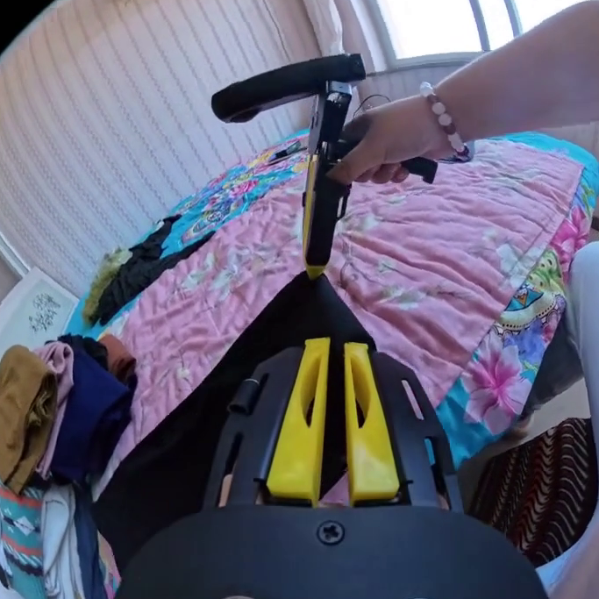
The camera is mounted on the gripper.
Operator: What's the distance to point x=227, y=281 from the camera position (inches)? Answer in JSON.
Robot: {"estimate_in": 27.8}
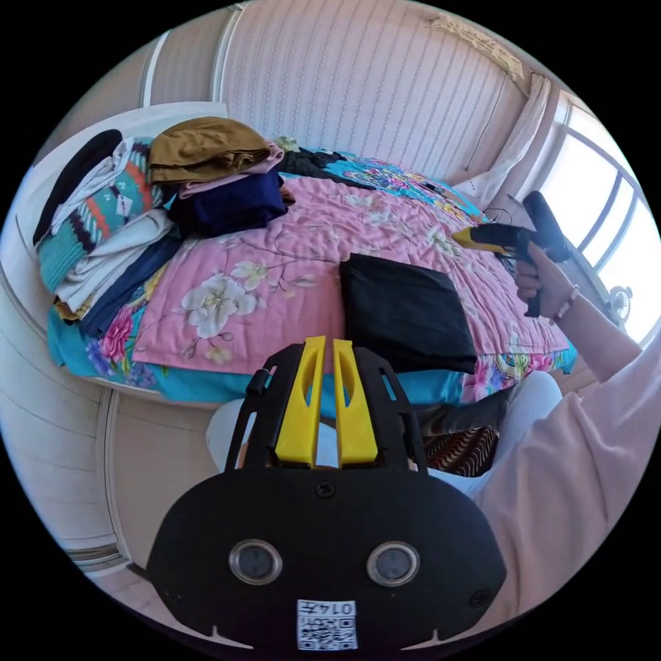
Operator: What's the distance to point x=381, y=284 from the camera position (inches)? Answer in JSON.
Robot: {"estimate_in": 17.5}
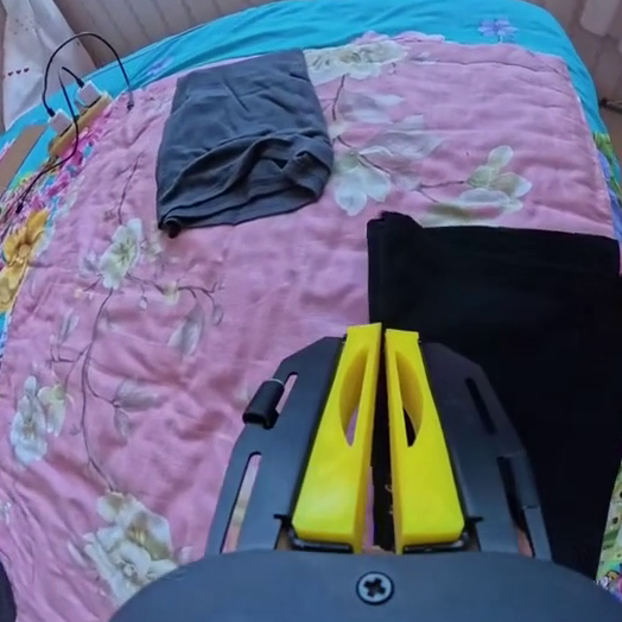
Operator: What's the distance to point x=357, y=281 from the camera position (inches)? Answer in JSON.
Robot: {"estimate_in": 12.3}
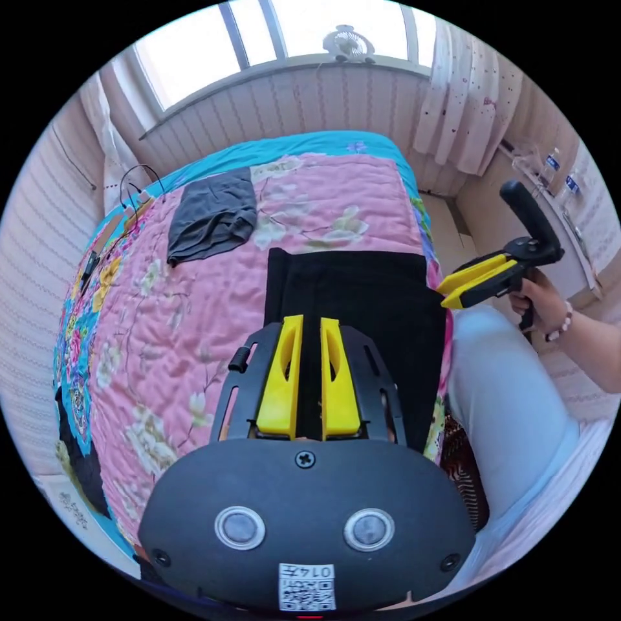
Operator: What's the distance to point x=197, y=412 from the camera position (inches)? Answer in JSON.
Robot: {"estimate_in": 9.1}
